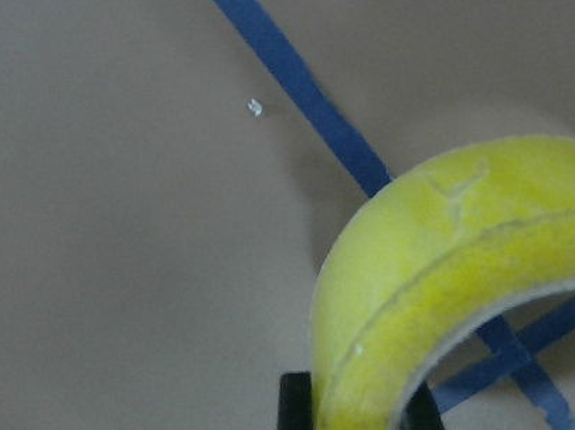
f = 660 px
(1) how far away is point [80, 318] from the camera in this shot
A: 22.2 centimetres B: 44.7 centimetres
Solution: A
(2) Checking: how far is point [184, 427] from my camera right now?
A: 14.1 centimetres B: 23.3 centimetres
Solution: B
(3) Now find how far point [174, 109] is from point [289, 314].
A: 5.2 centimetres B: 7.5 centimetres
Solution: B
(4) How far back from the lens is point [255, 180]?
A: 5.8 centimetres B: 20.2 centimetres C: 10.8 centimetres
Solution: B
(5) So how far away from us is point [354, 153] in this picture?
A: 19.7 centimetres B: 41.4 centimetres
Solution: A
(6) I need to know if point [289, 314] is closer than 10 centimetres to the camera.
A: No B: Yes
Solution: A
(7) Taking depth into account, what's the distance between point [255, 180] and point [184, 427]?
A: 9.3 centimetres B: 18.4 centimetres
Solution: A
(8) Need depth of point [174, 109] from the camera.
A: 39.4 centimetres B: 19.6 centimetres
Solution: B
